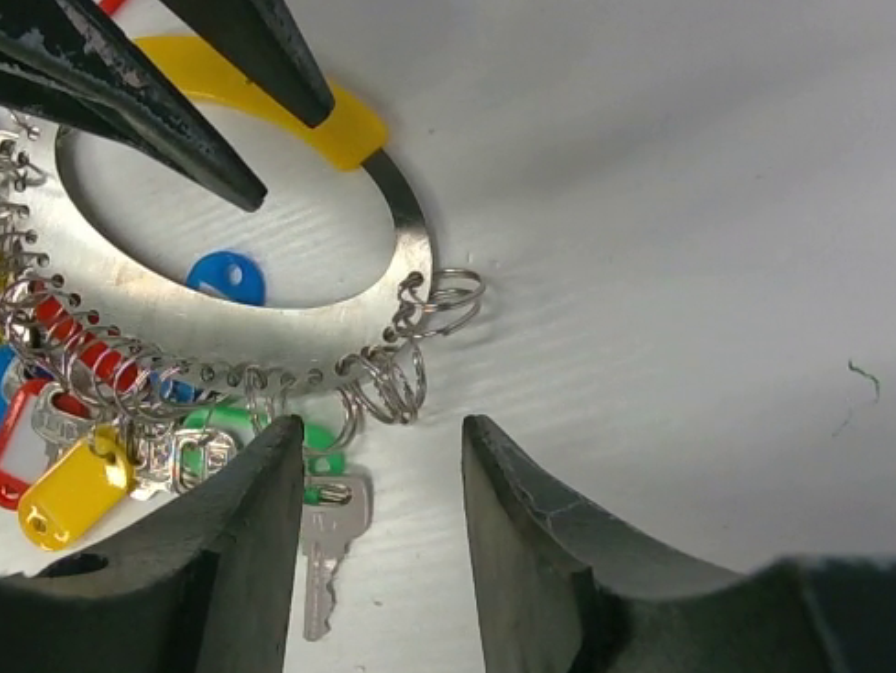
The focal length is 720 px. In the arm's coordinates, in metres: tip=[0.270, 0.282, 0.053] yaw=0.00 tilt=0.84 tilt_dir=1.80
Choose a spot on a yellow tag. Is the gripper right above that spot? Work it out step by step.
Yellow tag: pixel (92, 477)
Where the gripper would land: (425, 397)
Offset right in the image ≈ -0.102 m
Offset up in the image ≈ -0.027 m
Image right, in the arm's axes = (cos(yaw), sin(yaw)) = (cos(0.00), sin(0.00)) = (1.000, 0.000)
Image up, in the arm's axes = (-sin(yaw), cos(yaw)) = (0.000, 1.000)
Move = offset right × image right + offset up × image up = -0.102 × (1.000, 0.000) + (-0.027) × (0.000, 1.000) = (-0.102, -0.027) m
Goal = tip + move = (0.270, 0.282) + (-0.102, -0.027) = (0.168, 0.255) m
Length of the move = √((-0.102)² + (-0.027)²) = 0.106 m
Lined up (within 0.02 m)? 0.106 ≥ 0.02, so no
